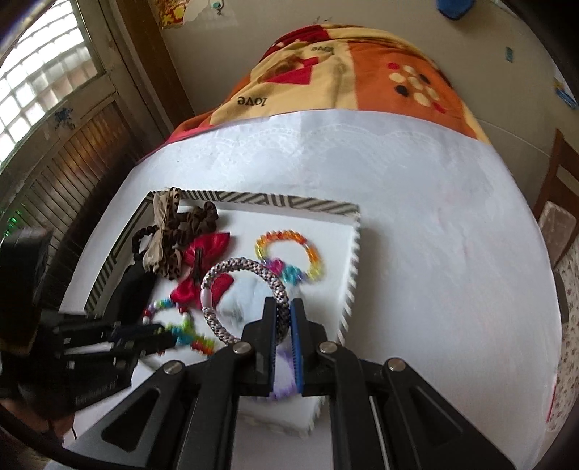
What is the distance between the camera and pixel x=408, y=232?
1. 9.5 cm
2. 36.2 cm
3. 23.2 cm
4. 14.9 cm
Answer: 3
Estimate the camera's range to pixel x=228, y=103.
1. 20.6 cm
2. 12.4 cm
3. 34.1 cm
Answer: 3
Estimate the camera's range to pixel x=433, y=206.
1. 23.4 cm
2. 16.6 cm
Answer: 1
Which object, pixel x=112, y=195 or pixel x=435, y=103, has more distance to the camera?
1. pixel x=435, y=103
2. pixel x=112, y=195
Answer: 2
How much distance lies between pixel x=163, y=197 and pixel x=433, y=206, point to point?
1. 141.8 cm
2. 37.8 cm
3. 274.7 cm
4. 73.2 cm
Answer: 2
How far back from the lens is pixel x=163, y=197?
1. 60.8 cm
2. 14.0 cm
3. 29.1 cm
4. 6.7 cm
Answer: 3
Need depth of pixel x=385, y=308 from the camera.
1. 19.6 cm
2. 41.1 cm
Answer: 1
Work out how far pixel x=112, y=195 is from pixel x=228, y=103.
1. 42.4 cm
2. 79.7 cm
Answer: 1
